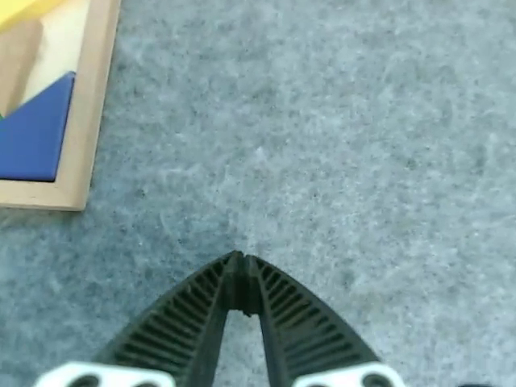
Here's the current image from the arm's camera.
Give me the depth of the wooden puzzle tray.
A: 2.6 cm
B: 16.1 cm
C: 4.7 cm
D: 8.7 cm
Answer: B: 16.1 cm
